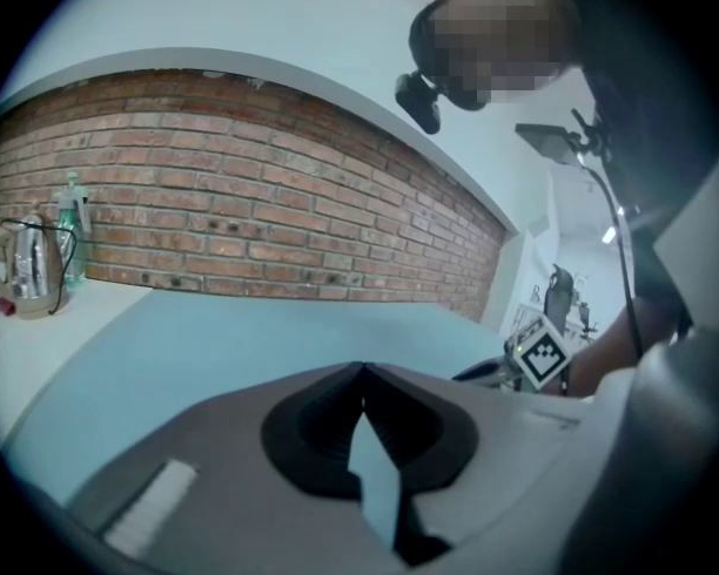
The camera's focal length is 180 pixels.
Given pixel (293, 120) and pixel (512, 366), return the one closer to the camera. -> Pixel (512, 366) is in front.
In terms of distance to the camera, which is greater: pixel (378, 342) or pixel (509, 211)? -> Pixel (509, 211) is the more distant one.
Need to know if pixel (385, 318) is further from the camera than pixel (288, 318). Write 1 for yes and 0 for no. -> 1
Depth reading at pixel (400, 354)? -> Close to 41.1 centimetres.
Using depth, how far is pixel (288, 318) from pixel (400, 354)? -> About 29.9 centimetres.
